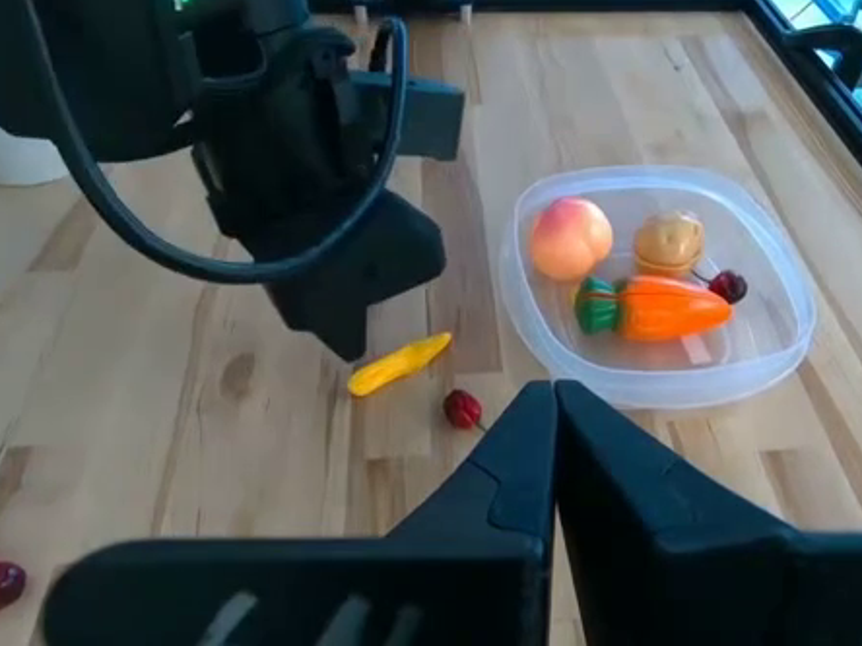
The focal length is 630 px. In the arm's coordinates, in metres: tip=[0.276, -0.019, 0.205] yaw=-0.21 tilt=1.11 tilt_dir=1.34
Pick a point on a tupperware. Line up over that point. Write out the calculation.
Tupperware: at (666, 293)
Spot straight below the gripper: below the picture
Gap right in the picture ~ 0.093 m
Gap up in the picture ~ 0.191 m
Picture right, in the arm's axes = (cos(yaw), sin(yaw)) = (cos(-0.21), sin(-0.21)) = (0.978, -0.208)
Picture up, in the arm's axes = (-sin(yaw), cos(yaw)) = (0.208, 0.978)
Move = gap right * picture right + gap up * picture up = 0.093 * (0.978, -0.208) + 0.191 * (0.208, 0.978) = (0.131, 0.167) m
Goal = tip + move = (0.276, -0.019) + (0.131, 0.167) = (0.407, 0.148) m
Length of the move = sqrt(0.131**2 + 0.167**2) = 0.212 m
Lined up before the move (within 0.02 m)? 0.212 >= 0.02, so no
